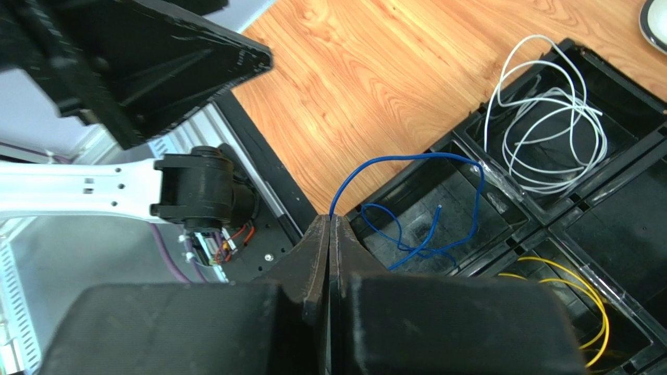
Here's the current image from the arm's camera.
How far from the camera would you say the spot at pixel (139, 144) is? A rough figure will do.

It's roughly 153 mm from the lens.

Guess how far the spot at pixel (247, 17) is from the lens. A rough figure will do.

Around 551 mm.

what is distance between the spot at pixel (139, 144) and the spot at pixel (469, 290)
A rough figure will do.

~160 mm

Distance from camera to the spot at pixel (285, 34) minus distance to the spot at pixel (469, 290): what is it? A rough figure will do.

Depth difference is 483 mm.

